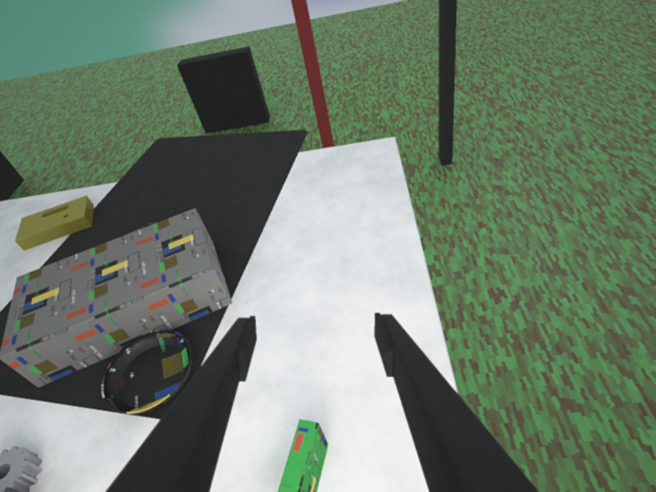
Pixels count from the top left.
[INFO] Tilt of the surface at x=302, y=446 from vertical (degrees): 90
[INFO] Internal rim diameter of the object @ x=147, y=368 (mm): 96
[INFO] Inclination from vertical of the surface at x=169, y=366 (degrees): 90
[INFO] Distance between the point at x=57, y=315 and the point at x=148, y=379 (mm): 126
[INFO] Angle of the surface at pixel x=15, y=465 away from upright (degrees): 90
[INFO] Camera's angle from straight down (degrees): 47
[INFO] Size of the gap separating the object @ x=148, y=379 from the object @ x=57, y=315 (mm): 5
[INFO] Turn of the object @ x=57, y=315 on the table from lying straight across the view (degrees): 23
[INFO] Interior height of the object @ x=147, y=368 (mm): 13
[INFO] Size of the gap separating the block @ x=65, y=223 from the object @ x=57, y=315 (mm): 166
